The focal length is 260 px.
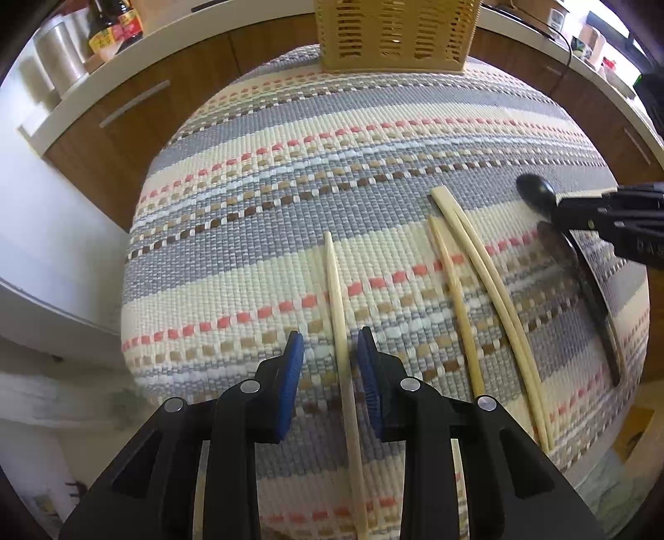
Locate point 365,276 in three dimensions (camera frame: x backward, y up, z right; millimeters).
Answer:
(-140, 0, 19)

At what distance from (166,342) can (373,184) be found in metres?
0.170

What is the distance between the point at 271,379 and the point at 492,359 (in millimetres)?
119

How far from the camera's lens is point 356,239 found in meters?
0.148

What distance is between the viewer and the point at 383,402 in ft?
0.237

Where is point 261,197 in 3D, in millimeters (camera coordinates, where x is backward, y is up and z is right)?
(-163, 53, -48)

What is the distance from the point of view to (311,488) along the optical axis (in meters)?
0.101

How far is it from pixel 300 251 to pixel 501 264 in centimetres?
12.8

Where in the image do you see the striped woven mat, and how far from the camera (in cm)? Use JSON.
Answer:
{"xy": [290, 165], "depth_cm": 17.1}

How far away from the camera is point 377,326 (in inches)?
5.14

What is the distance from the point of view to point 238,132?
0.191 meters

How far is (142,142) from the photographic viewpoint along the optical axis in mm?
308

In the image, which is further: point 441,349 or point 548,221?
point 548,221

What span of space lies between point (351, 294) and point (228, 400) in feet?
0.282

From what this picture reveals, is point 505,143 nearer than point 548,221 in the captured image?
No

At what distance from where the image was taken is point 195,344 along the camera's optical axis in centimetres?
13.2

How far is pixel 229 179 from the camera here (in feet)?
0.562

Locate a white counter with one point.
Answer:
(153, 50)

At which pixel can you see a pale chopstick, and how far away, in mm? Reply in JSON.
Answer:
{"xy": [337, 315], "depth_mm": 133}

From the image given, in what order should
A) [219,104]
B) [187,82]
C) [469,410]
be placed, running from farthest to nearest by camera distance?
[187,82] → [219,104] → [469,410]
